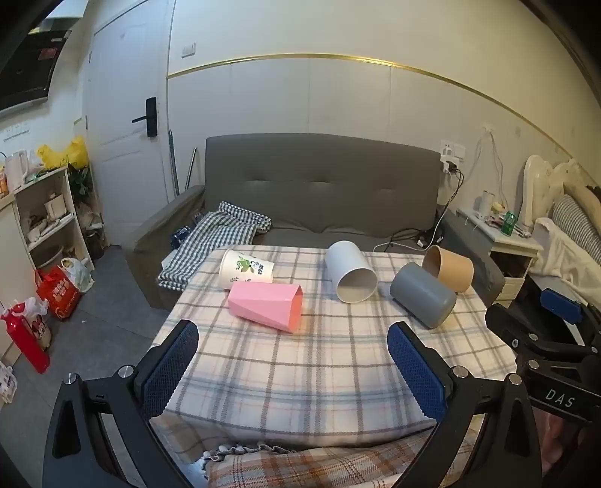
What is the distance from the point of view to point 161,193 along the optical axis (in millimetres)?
1278

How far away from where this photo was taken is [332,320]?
0.340m

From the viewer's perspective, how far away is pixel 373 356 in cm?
27.9

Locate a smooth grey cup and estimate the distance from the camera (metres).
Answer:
[423, 295], 0.310 metres

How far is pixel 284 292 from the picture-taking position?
302 millimetres

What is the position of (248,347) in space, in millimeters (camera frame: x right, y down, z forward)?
(-60, 121, 292)

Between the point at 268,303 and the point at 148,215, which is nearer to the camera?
the point at 268,303

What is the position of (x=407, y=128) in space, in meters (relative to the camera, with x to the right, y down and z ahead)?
(0.570, -0.640, 0.909)

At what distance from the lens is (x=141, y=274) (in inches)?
29.46

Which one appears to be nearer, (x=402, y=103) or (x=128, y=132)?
(x=402, y=103)

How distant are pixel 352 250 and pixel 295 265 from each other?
128mm

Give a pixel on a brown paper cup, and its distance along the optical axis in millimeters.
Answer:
[449,268], 349 millimeters

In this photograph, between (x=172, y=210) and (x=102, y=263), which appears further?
(x=102, y=263)

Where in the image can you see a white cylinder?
(351,275)

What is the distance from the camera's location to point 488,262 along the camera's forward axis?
61.4cm

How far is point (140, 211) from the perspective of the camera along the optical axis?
4.484ft

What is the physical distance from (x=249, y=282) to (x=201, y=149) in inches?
42.93

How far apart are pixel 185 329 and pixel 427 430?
0.282 m

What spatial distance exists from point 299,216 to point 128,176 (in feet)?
4.051

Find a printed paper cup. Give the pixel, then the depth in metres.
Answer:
[246, 268], 0.360 metres

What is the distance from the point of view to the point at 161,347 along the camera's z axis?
7.8cm

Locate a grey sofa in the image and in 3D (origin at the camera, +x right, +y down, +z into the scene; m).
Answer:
(323,187), at (0.142, -0.318, 1.010)

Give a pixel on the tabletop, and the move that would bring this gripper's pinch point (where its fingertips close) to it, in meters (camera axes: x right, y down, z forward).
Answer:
(301, 375), offset (0.011, 0.110, 0.126)
